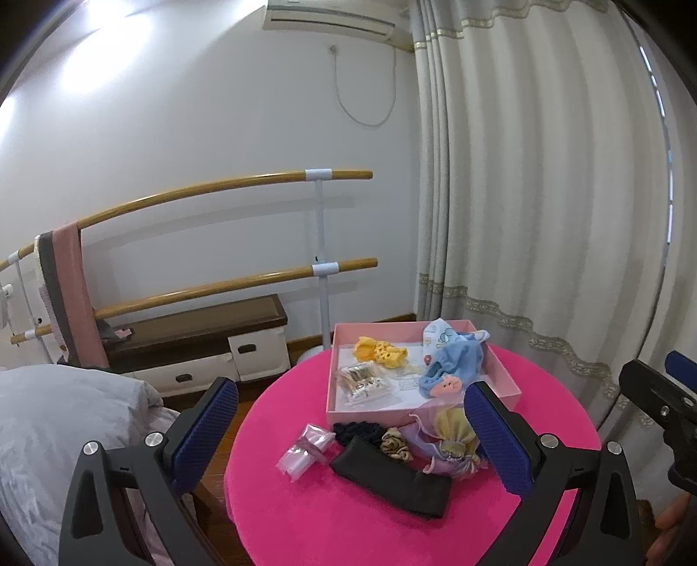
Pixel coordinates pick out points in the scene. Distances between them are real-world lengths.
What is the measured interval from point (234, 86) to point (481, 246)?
62.59 inches

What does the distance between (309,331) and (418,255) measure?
0.893 meters

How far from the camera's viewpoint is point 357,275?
180.9 cm

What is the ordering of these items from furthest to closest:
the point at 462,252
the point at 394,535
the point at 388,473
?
1. the point at 462,252
2. the point at 388,473
3. the point at 394,535

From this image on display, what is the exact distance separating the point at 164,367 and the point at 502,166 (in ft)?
6.416

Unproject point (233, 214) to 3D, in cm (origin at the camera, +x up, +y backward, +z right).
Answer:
(49.2, -134.9, -63.7)

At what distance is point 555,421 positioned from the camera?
1.027ft

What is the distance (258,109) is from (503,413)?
1622 millimetres

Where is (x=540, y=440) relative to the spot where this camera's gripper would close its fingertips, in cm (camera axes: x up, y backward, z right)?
(-1.0, 6.7, 6.3)

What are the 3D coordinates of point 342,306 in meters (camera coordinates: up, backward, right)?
(-0.016, -1.858, -0.047)

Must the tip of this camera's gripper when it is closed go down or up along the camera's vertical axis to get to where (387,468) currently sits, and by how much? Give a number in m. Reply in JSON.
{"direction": "down", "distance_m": 0.156}

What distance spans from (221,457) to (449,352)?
1.190 m

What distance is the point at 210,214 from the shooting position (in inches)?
50.99

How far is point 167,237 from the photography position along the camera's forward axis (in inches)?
48.60

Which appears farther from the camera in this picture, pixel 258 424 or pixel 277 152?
pixel 277 152

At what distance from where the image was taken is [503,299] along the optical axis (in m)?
1.210

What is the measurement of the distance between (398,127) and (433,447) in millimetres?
1797

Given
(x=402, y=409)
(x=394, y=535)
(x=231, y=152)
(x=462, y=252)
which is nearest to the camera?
(x=394, y=535)

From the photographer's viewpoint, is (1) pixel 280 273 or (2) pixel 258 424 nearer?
(2) pixel 258 424

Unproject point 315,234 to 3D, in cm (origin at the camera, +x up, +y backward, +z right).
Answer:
(41.2, -158.1, -20.2)

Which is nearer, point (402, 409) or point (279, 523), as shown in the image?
point (279, 523)

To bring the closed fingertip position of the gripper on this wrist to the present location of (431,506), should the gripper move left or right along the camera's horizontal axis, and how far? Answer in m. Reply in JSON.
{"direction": "right", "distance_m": 0.089}

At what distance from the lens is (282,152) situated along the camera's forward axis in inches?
51.47

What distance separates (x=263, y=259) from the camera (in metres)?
1.512

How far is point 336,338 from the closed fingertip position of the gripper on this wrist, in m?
0.406

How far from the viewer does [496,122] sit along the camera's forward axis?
37.62 inches

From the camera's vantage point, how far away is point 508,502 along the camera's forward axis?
0.713 feet
